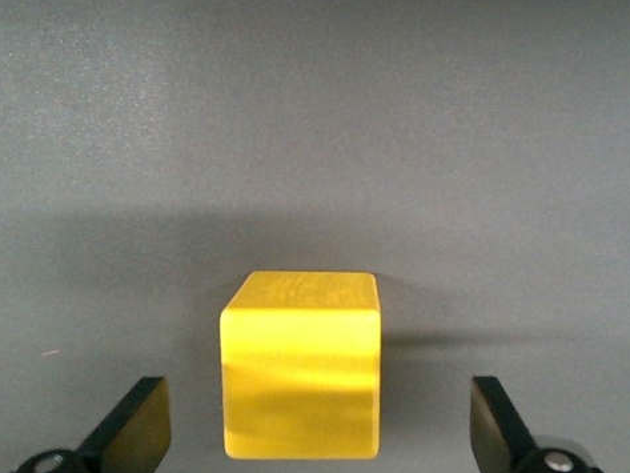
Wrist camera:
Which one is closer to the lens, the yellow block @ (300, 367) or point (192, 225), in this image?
yellow block @ (300, 367)

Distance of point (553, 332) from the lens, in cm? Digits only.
20.4

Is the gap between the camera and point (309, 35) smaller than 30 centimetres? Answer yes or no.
Yes.

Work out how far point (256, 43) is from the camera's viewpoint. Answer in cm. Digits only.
19.1

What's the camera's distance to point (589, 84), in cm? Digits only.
18.6

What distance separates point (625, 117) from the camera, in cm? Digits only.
18.7

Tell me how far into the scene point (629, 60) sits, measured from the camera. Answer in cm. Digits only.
18.4

